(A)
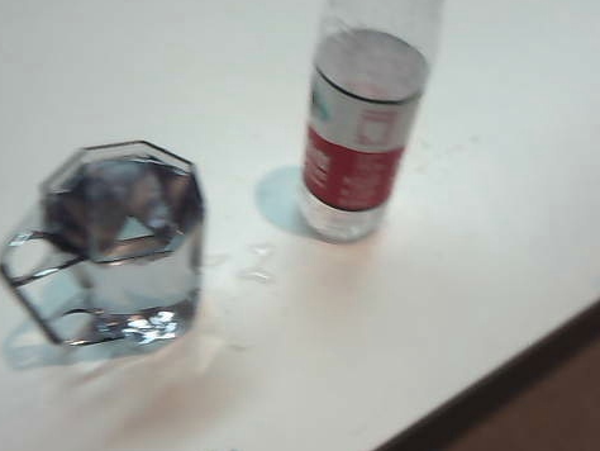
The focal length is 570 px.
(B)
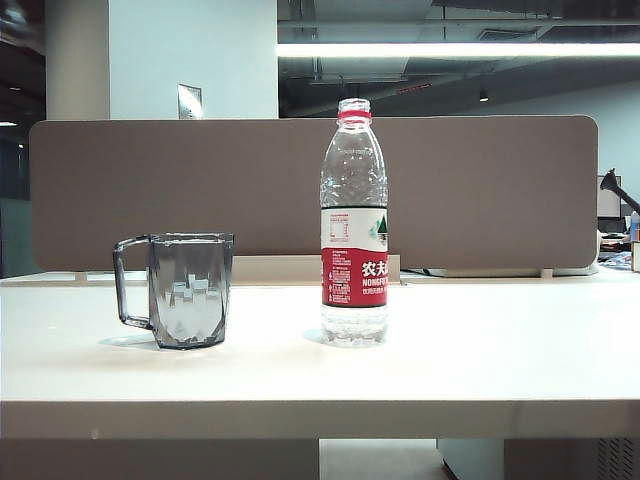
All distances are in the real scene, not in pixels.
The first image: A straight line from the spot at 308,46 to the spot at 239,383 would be 34.0cm long.
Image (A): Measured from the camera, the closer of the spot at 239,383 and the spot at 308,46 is the spot at 239,383.
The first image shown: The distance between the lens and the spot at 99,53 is 51.3cm.
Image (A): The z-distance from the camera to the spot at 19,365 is 33.0cm.
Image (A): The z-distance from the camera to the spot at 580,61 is 57.8cm.
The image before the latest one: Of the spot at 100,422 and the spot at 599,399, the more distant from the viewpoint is the spot at 599,399.
